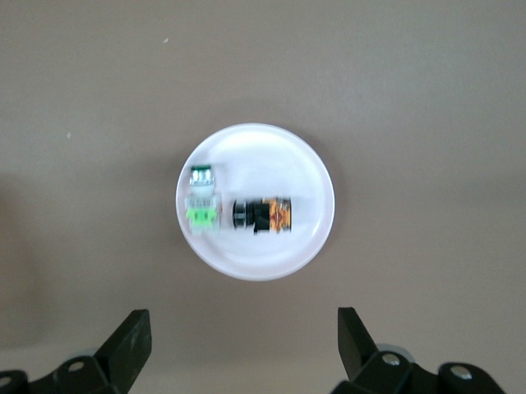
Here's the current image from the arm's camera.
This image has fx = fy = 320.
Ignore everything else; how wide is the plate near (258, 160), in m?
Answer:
Approx. 0.186 m.
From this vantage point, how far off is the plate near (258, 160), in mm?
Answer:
Approx. 372 mm.
